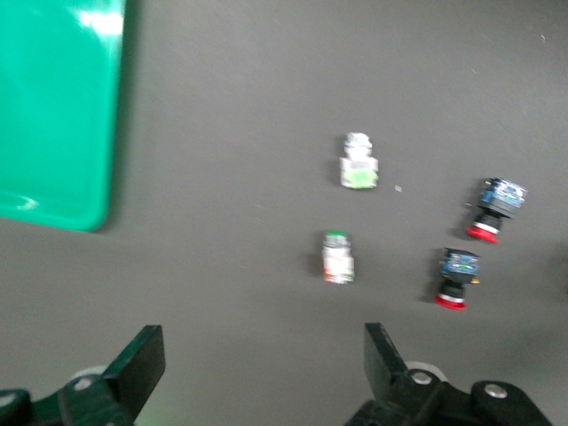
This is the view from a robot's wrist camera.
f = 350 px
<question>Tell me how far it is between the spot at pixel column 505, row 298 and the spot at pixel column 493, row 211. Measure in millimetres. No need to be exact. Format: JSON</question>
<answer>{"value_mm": 138}</answer>
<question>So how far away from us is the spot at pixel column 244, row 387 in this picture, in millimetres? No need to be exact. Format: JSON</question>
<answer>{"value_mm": 505}</answer>
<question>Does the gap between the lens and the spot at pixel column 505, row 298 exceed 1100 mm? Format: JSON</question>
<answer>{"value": false}</answer>
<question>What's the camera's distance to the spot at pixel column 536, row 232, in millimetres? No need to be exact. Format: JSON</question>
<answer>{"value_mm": 448}</answer>
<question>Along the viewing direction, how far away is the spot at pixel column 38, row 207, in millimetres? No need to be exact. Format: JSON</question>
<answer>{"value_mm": 436}</answer>
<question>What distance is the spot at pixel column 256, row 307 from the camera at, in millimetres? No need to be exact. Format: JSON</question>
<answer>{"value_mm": 477}</answer>
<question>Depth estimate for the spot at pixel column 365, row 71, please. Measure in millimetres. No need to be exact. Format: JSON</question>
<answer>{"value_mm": 409}</answer>
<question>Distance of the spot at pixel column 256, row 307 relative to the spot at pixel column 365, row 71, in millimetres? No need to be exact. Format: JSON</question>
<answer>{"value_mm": 335}</answer>
